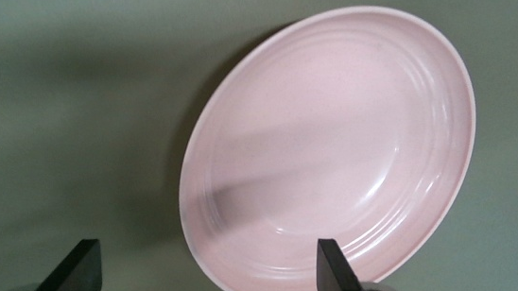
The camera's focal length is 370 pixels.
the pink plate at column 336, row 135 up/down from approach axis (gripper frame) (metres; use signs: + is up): 0.039
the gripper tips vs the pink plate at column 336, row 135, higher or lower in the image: lower
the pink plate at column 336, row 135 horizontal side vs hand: right
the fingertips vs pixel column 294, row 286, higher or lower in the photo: higher
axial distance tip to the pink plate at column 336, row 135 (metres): 0.074
